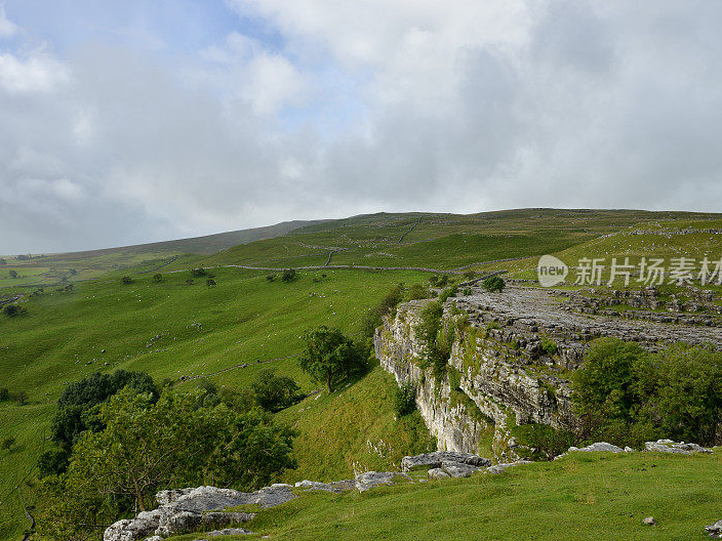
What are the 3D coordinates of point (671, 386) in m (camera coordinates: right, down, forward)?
(17.99, 6.83, 19.46)

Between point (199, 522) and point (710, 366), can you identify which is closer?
point (199, 522)

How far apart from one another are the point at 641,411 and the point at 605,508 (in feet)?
38.9

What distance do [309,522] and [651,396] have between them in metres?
21.3

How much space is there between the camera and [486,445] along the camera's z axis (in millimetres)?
26164

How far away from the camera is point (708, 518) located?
10.6 meters

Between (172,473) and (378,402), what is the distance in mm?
27486

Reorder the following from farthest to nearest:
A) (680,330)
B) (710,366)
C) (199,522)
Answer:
(680,330), (710,366), (199,522)

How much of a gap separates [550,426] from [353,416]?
94.1ft

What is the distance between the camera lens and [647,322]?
35.3 metres

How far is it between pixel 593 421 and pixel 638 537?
1258 centimetres

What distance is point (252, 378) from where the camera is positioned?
231 feet

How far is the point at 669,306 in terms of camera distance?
1533 inches

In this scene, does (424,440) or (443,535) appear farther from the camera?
(424,440)

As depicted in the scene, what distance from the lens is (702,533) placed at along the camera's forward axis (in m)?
9.84

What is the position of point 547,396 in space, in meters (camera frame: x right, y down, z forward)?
(12.92, 8.82, 23.13)

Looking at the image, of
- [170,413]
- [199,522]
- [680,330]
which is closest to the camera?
[199,522]

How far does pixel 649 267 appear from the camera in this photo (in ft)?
207

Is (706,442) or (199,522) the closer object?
(199,522)

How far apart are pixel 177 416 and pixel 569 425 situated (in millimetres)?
28757

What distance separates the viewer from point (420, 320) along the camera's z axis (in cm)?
4624

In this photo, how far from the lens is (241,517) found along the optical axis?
1633 centimetres

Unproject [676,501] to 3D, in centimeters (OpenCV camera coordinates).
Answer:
(1103, 814, 1173)
